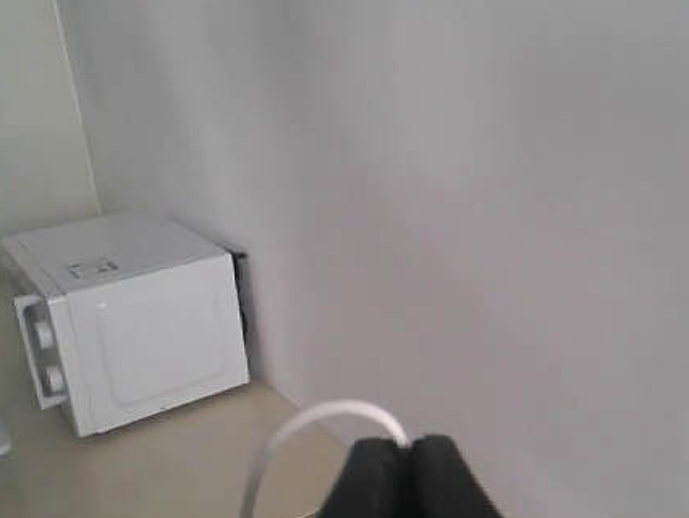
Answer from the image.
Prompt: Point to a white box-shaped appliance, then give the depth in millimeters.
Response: (118, 324), 1285 mm

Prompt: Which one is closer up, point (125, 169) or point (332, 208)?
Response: point (332, 208)

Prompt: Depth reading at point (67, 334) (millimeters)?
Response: 1255 mm

